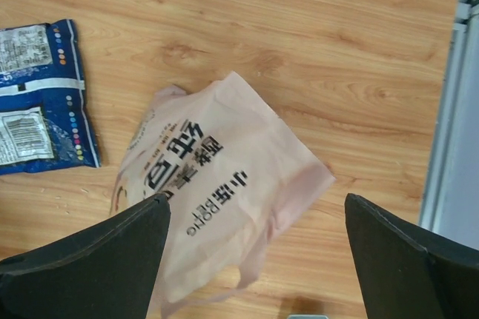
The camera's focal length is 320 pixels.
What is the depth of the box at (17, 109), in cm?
36.7
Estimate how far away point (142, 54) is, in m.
0.401
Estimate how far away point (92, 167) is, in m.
0.399
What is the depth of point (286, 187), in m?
0.256
